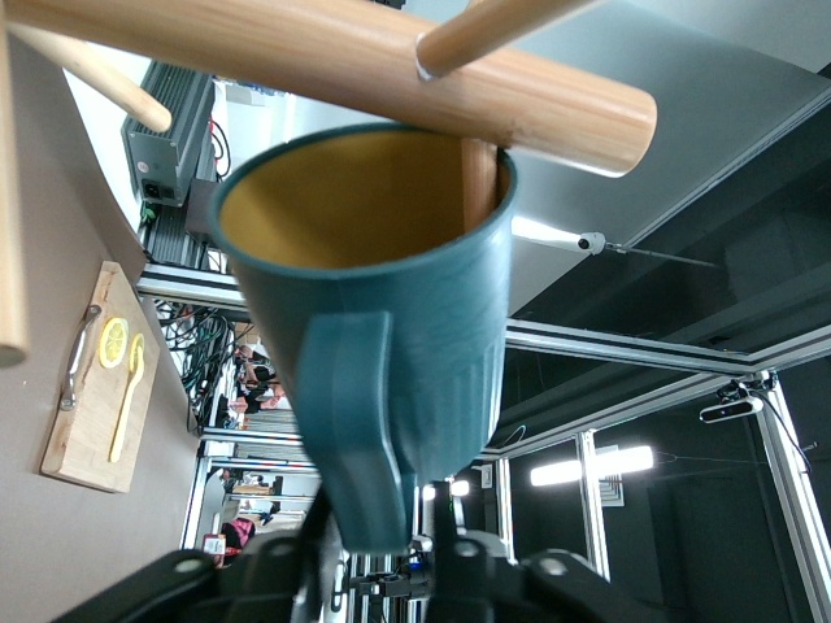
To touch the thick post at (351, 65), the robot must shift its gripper 0.005m to the left, 0.124m up and 0.038m back.
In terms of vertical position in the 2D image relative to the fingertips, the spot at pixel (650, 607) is further down.
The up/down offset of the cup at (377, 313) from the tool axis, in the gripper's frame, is 0.068m up.
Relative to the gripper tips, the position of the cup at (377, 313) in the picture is higher.
